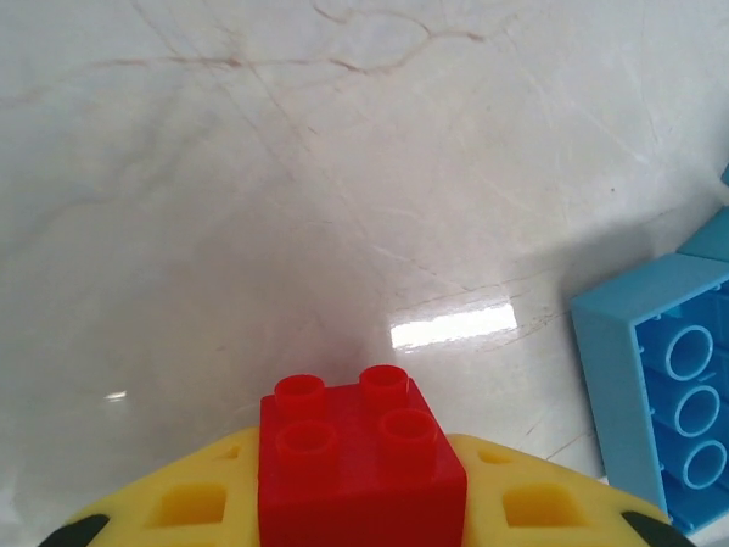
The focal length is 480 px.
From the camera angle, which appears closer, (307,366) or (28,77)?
(28,77)

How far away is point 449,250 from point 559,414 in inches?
2.27

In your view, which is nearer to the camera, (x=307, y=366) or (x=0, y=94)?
(x=0, y=94)

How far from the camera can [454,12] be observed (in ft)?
0.33

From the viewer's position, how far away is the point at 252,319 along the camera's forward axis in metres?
0.10

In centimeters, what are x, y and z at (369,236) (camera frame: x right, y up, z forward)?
(0.1, 0.8, 10.4)

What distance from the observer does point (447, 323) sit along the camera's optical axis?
0.11 meters

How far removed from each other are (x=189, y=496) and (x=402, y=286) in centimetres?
6.0

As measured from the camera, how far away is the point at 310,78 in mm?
94

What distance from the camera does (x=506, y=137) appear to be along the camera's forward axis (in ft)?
0.35

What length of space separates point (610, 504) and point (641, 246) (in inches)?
3.21

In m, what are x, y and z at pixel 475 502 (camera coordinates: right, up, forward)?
(0.016, -0.033, 0.068)

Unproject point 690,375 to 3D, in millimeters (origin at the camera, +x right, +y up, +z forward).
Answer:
(73, -23, 107)

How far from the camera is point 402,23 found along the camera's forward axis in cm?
9.7

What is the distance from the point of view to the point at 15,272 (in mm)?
87

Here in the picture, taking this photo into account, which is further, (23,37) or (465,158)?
(465,158)

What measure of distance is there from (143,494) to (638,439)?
0.345 ft

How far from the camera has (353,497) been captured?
64 mm

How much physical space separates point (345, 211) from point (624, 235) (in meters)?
0.07

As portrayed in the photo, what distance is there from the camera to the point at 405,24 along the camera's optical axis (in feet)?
0.32

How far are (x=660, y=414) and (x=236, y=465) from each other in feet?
0.32
